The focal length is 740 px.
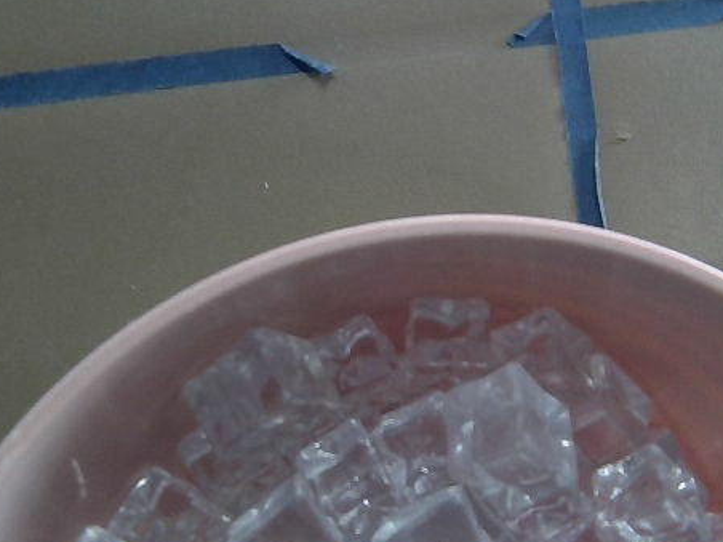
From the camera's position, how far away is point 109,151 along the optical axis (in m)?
0.229

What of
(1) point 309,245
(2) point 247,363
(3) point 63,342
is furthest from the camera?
(3) point 63,342

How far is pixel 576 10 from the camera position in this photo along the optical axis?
236 mm

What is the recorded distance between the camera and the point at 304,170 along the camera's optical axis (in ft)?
0.756

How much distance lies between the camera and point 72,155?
0.750 feet

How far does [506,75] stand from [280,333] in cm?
11.9

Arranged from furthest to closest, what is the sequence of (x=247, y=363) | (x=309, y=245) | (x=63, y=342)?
(x=63, y=342)
(x=247, y=363)
(x=309, y=245)

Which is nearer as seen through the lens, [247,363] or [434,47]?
[247,363]

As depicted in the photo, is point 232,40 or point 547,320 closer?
point 547,320

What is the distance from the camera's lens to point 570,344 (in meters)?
0.174

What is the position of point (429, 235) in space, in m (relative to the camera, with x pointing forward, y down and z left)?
(0.130, -0.006, -0.012)

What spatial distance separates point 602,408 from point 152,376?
10.4 cm

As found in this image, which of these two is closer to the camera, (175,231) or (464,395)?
(464,395)

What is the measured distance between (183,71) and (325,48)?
0.144ft

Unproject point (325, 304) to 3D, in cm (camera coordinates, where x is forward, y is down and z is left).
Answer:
(16.5, 0.8, 0.8)

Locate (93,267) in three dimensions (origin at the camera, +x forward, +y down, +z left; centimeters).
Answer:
(22.7, -0.1, 8.1)

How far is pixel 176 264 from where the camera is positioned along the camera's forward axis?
0.228 meters

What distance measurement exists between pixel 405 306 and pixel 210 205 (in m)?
0.084

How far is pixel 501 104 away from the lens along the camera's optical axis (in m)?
0.233

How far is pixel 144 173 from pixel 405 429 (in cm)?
11.7

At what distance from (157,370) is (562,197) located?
0.456 feet

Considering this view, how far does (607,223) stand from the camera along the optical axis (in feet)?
0.761

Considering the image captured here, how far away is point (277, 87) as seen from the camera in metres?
0.232
